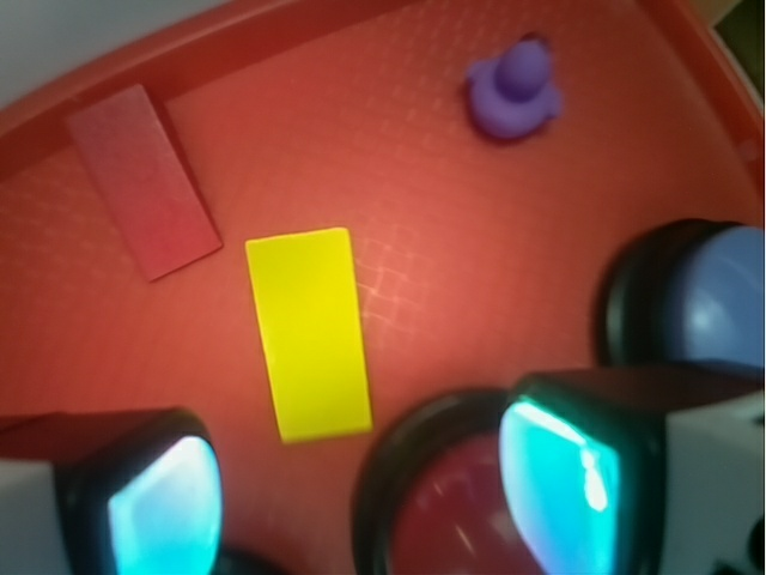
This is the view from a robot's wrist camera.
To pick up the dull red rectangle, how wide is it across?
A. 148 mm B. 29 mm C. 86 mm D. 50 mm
B
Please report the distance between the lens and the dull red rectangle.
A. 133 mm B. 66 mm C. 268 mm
A
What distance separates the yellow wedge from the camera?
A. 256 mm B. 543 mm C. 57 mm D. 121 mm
D
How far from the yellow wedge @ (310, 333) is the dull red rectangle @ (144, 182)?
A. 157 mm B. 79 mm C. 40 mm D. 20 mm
B
